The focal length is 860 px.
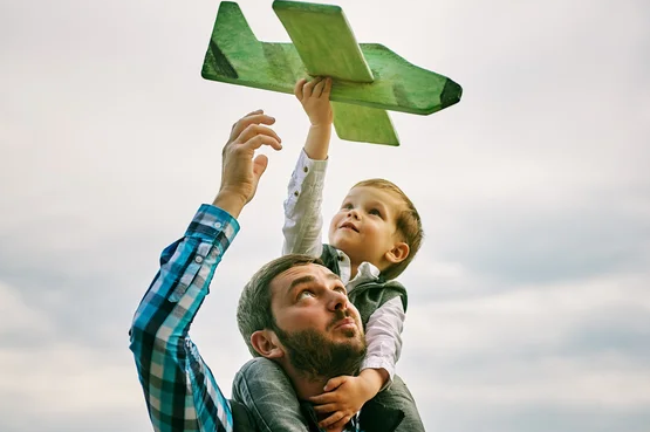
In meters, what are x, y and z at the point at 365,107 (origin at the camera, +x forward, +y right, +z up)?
(3.77, 0.18, 0.48)

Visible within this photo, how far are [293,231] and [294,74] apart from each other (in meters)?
0.78

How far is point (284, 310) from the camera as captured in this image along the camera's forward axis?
3353mm

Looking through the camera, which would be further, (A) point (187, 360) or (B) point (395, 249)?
(B) point (395, 249)

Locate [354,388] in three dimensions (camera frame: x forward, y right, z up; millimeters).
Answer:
(3349, 114, -668)

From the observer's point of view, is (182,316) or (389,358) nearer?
(182,316)

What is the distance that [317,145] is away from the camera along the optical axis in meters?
3.86

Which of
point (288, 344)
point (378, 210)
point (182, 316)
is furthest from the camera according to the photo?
point (378, 210)

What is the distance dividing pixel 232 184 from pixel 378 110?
1.09m

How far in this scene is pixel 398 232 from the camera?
14.5 feet

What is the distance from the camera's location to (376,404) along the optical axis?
142 inches

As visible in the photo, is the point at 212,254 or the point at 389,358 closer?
the point at 212,254

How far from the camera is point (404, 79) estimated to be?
3.39m

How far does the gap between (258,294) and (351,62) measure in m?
0.99

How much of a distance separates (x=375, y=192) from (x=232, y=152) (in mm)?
1448

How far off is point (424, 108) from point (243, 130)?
27.4 inches

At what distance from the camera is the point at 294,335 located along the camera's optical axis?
3.30m

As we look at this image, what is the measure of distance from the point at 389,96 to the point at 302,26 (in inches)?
17.2

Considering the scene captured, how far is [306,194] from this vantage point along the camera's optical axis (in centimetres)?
394

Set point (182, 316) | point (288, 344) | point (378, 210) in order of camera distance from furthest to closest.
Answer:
1. point (378, 210)
2. point (288, 344)
3. point (182, 316)

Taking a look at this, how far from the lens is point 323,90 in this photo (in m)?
3.52

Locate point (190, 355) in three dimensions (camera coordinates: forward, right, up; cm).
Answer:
(290, -45, -47)

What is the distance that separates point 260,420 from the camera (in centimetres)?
312
